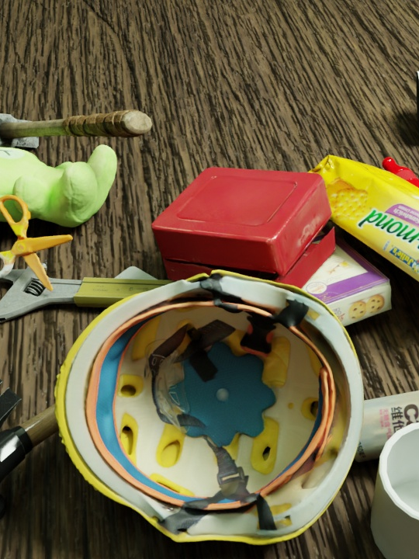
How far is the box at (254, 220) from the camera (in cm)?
74.8
